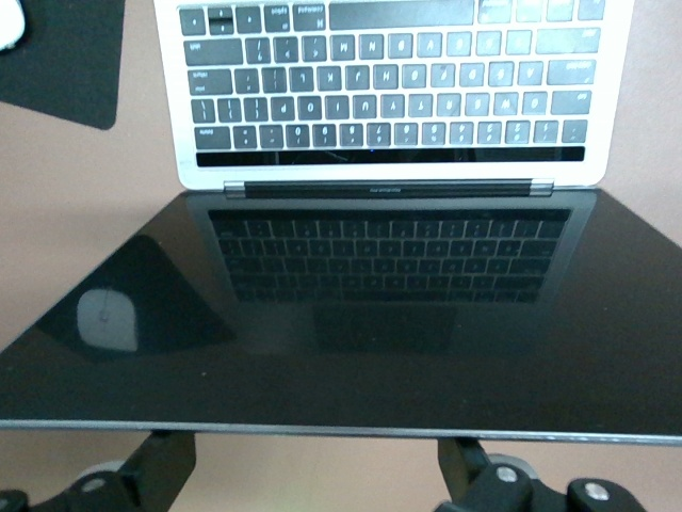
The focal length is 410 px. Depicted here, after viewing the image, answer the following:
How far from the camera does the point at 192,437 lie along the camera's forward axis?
0.15 metres

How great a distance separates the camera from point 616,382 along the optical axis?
139 mm

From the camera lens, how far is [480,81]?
271 millimetres

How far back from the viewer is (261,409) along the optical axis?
0.443ft

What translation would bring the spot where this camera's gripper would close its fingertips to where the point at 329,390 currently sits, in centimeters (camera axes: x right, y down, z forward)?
(0.5, -1.8, -2.3)

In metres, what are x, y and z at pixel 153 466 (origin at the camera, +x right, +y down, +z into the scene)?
(-0.055, 0.059, 0.118)

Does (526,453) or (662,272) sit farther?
(526,453)

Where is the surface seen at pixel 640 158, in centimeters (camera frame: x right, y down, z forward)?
(20.6, -7.1, 28.4)

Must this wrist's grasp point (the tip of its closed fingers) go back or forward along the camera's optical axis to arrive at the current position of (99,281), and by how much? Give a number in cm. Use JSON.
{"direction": "forward", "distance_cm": 4.3}

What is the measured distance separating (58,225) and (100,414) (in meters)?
0.26

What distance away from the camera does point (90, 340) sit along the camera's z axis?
0.17 m

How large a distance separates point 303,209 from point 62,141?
0.642 ft

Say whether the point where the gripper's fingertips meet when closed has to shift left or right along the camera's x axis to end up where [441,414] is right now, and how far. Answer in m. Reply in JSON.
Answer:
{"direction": "right", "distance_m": 0.041}

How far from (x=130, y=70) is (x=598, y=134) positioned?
32.7 centimetres

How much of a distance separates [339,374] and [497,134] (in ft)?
0.70

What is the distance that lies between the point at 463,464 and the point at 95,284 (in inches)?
7.33

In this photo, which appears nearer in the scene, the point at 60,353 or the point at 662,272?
the point at 60,353

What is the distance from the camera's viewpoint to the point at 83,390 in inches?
5.67

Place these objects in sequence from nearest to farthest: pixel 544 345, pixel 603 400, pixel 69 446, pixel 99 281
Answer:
1. pixel 603 400
2. pixel 544 345
3. pixel 99 281
4. pixel 69 446

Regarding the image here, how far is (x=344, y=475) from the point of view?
383 millimetres

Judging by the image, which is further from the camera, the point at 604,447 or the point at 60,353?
the point at 604,447

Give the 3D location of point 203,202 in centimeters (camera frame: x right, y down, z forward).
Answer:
(-10.1, -4.2, 29.5)

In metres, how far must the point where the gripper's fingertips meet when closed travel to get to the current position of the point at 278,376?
0.03

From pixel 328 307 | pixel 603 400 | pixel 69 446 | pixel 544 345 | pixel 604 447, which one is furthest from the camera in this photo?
pixel 69 446

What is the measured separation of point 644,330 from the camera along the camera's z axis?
0.16 meters

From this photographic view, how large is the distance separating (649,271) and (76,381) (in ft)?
0.82

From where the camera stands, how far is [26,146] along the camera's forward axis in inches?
12.25
